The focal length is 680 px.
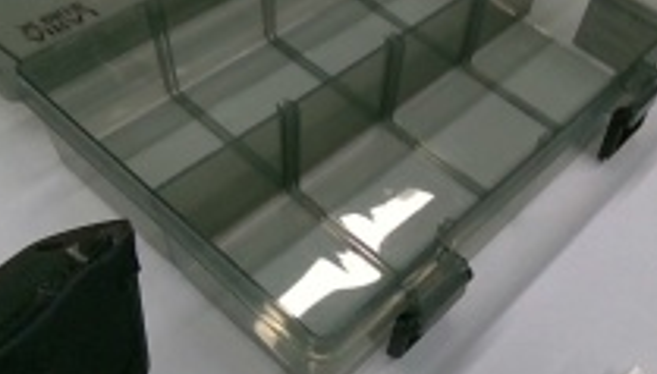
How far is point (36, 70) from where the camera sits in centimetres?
22.1

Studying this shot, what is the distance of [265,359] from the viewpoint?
0.199 metres

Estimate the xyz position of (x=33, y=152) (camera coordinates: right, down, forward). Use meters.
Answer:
(-0.099, -0.011, 0.247)

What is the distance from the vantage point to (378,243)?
0.225 metres

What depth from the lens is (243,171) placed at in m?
0.213

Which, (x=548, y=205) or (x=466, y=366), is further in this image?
(x=548, y=205)

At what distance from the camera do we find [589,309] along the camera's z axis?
0.210 m

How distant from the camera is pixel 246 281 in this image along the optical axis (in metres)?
0.170

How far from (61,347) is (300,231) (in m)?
0.152

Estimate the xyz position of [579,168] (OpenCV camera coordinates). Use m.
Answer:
(0.095, -0.007, 0.249)

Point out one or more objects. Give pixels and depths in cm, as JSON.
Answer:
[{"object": "box", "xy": [315, 139], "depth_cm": 23.3}]

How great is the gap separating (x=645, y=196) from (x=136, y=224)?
179 mm

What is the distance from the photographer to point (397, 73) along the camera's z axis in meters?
0.243

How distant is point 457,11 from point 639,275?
0.377ft

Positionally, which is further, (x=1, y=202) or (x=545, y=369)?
(x=1, y=202)

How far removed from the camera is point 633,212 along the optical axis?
23.7 cm

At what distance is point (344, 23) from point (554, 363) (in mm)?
167

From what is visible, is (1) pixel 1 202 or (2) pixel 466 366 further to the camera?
(1) pixel 1 202
